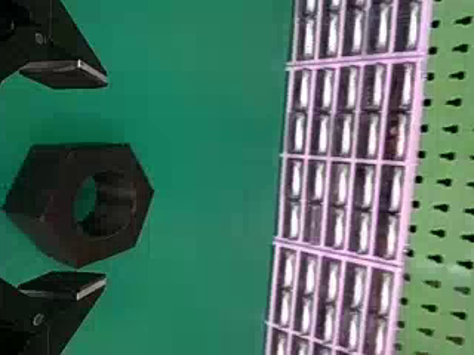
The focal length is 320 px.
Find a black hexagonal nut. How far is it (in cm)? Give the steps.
Pixel: (46, 184)
Opposite edges: (78, 145), (78, 265)
Apparent size = 265 − 145 = 120 px
Real size ≈ 8.3 cm
Depth = focal length × real size / apparent size = 320 × 8.3 / 120 = 22.1 cm
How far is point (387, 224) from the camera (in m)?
0.518
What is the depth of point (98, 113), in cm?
27.8
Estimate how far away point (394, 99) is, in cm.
50.4
